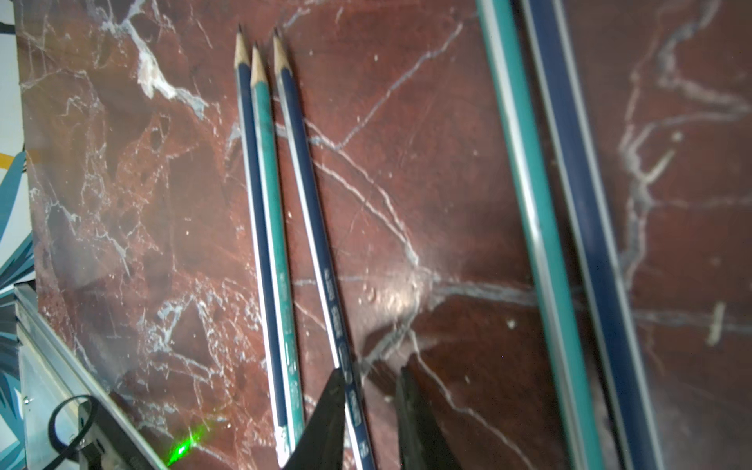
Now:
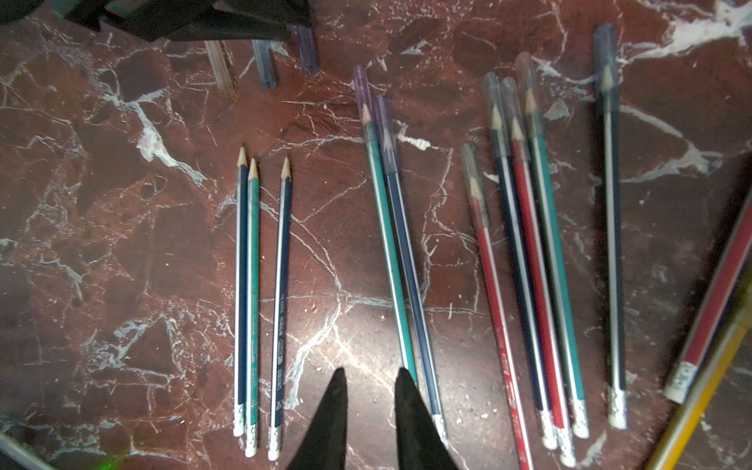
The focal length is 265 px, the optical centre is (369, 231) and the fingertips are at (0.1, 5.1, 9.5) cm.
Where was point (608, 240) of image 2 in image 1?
out of view
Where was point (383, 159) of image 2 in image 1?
out of view
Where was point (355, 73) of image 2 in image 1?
out of view
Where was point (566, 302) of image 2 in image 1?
out of view
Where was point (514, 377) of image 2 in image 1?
out of view
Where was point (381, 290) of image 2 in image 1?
[505, 269]
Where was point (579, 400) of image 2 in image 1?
out of view
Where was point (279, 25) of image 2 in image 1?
out of view
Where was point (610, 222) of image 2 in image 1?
out of view
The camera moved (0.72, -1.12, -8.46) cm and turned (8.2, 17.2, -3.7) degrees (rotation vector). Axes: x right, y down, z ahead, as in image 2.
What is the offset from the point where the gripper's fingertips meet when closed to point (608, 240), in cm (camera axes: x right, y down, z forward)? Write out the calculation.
Match in image 1: out of view, so can't triangulate
Estimated depth ≈ 14.3 cm
Right of the camera = (x - centre x) × depth / focal length = (608 - 369) × 14.3 / 265 = 12.9 cm
Down from the camera = (y - centre y) × depth / focal length = (240 - 231) × 14.3 / 265 = 0.5 cm
From the fingertips = (right, down, depth) - fingertips = (12.9, 0.5, 14.3) - (0.1, 5.1, 9.5) = (12.8, -4.6, 4.8) cm
Between the fingers? no
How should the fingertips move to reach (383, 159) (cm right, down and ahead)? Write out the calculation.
Match in image 1: out of view, so can't triangulate
Estimated depth ≈ 16.4 cm
Right of the camera ≈ 0.8 cm
Down from the camera ≈ -4.2 cm
From the fingertips = (right, down, depth) - fingertips = (0.8, -4.2, 16.4) - (0.1, 5.1, 9.5) = (0.7, -9.3, 6.9) cm
Between the fingers? no
